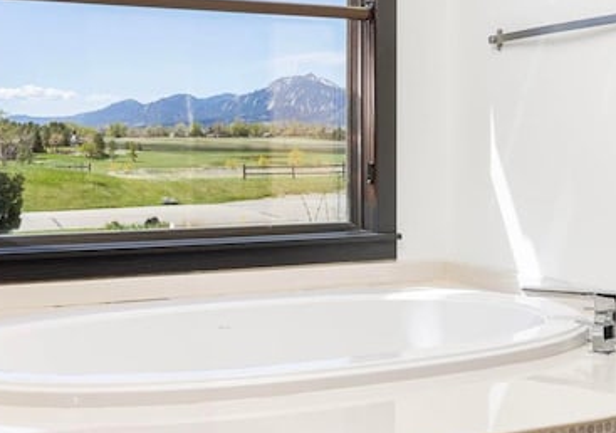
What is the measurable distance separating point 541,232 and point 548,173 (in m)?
0.19

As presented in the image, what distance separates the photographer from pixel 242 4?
9.24ft

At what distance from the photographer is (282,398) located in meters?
1.61

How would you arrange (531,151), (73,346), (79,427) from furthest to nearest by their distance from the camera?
(531,151)
(73,346)
(79,427)

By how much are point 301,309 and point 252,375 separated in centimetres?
90

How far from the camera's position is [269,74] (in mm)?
2935

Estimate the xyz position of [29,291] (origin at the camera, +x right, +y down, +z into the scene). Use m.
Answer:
(-0.84, 0.23, 2.47)

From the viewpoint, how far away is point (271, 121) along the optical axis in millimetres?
2954

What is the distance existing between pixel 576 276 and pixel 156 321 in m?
1.26

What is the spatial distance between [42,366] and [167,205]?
2.62 feet

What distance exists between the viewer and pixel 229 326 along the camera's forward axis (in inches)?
96.2

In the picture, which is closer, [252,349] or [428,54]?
[252,349]

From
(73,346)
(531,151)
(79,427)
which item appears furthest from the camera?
(531,151)

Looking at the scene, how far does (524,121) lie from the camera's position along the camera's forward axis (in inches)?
107

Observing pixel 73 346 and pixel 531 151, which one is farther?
pixel 531 151

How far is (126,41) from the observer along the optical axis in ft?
8.81

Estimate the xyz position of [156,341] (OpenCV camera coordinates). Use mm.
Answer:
(-432, 356, 2353)

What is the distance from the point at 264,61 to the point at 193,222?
0.63 metres

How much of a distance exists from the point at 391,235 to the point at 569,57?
2.87ft

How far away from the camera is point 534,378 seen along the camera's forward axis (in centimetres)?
182

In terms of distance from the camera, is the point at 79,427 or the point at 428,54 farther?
the point at 428,54

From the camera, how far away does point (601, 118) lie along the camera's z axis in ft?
7.97

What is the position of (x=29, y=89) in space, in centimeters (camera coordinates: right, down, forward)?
(-88, -40, 255)
